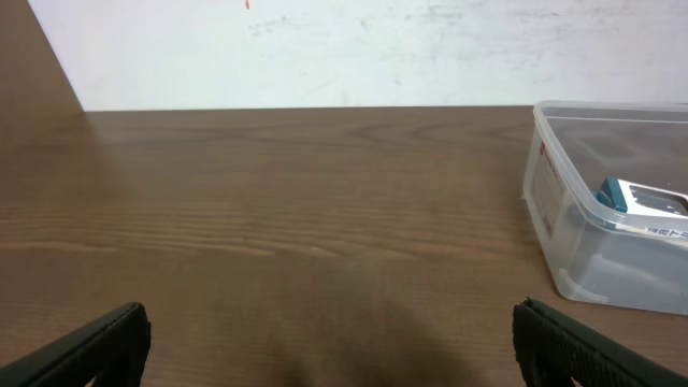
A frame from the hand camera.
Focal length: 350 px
Query: How far away is the container at pixel (615, 251) from the hand's fingertips, in m? Reply in plain English.
Result: roughly 0.235 m
